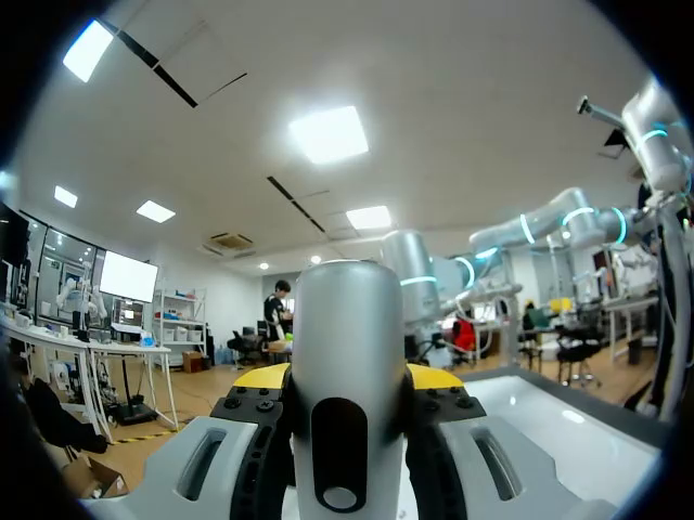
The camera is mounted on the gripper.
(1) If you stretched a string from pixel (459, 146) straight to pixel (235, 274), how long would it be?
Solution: 5.45 m
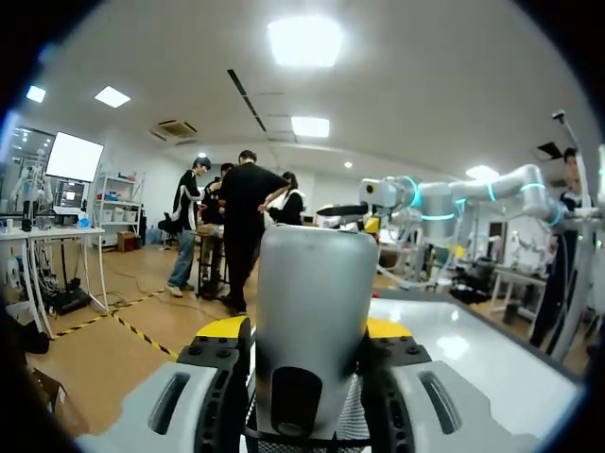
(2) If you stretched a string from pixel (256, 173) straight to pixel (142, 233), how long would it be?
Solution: 3.90 m
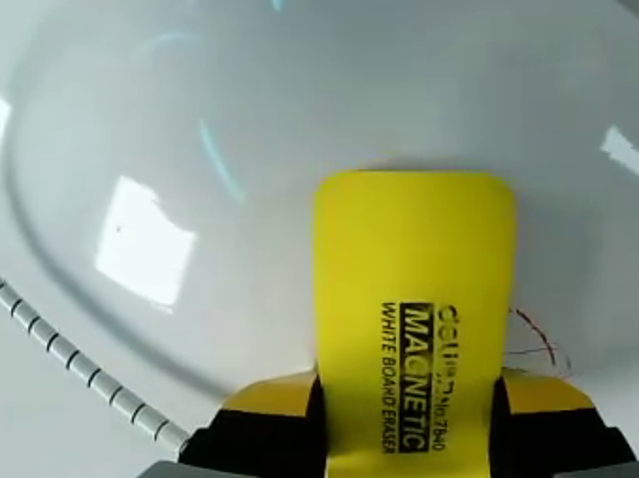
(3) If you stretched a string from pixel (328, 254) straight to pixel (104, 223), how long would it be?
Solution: 0.09 m
